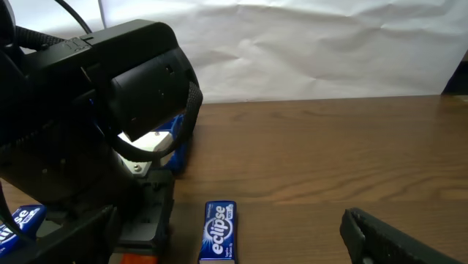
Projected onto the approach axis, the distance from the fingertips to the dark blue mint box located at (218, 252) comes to 8.3 cm.
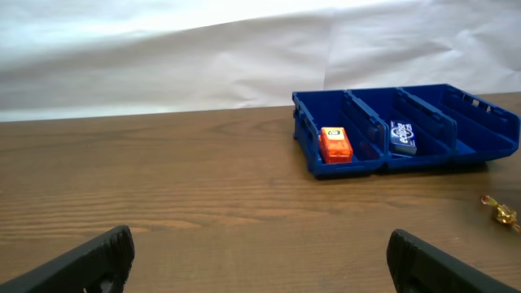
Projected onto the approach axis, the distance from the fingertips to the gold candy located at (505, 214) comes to 18.7 cm.
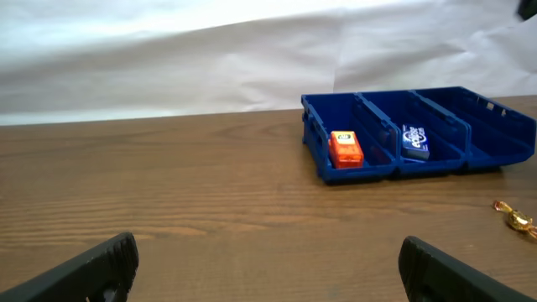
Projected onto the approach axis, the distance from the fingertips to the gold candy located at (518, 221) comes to 18.8 cm.
